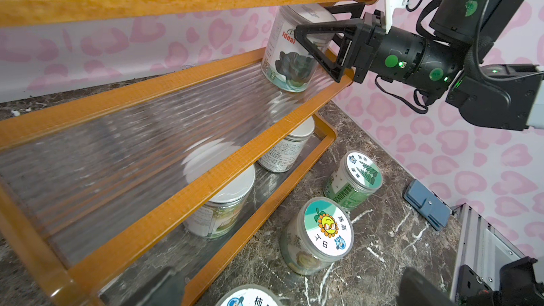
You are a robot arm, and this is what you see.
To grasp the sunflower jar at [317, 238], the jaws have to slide right.
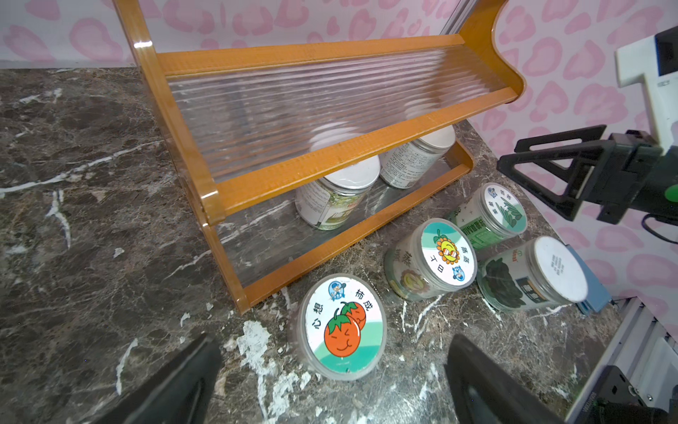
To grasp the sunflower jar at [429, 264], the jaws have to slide right.
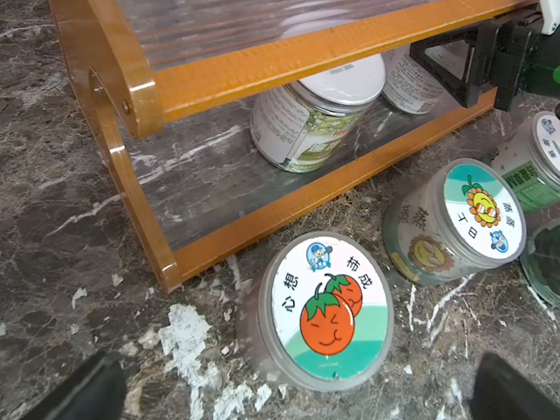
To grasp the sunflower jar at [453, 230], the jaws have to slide right.
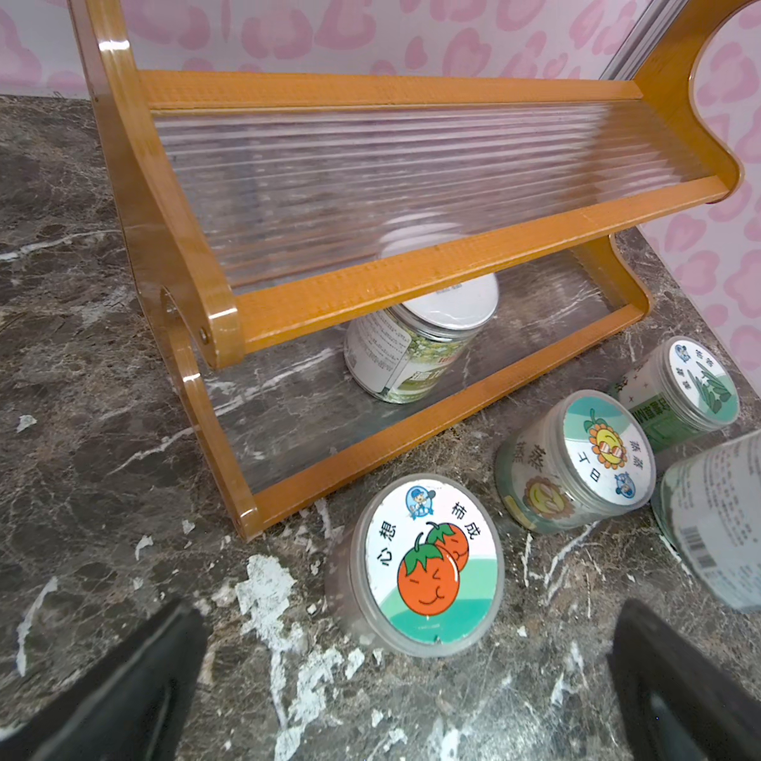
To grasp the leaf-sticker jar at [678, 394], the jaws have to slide right.
